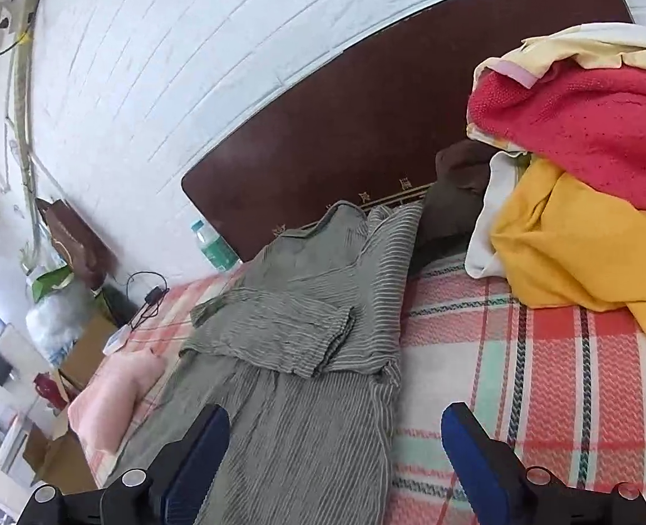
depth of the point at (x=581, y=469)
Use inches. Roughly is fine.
Approximately 5 in.
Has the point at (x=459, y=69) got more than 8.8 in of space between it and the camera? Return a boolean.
True
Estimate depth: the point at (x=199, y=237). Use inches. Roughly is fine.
Its depth is about 31 in.
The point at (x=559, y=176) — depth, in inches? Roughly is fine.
9 in.
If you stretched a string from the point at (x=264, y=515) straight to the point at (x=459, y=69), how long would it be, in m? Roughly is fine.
Around 0.52 m.
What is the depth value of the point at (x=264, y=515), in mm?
226 mm or so.
